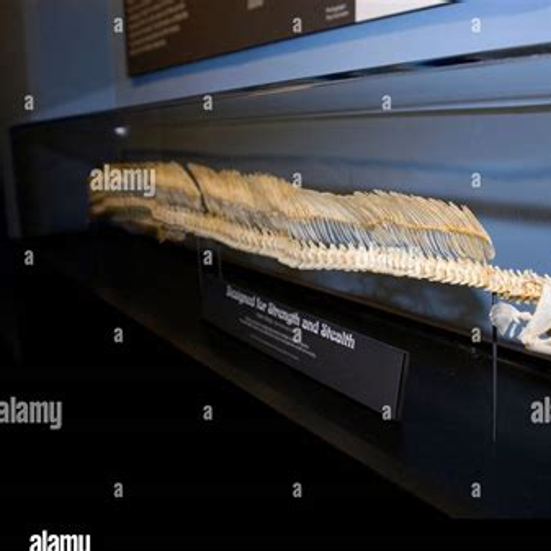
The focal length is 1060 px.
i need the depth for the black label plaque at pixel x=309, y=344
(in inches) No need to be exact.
39 inches
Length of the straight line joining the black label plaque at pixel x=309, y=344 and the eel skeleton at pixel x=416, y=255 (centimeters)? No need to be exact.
13 centimeters
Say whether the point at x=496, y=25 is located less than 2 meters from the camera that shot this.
Yes
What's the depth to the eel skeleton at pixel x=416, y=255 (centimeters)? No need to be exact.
95 centimeters
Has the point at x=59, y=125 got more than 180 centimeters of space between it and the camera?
No
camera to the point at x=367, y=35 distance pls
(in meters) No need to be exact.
1.05 meters
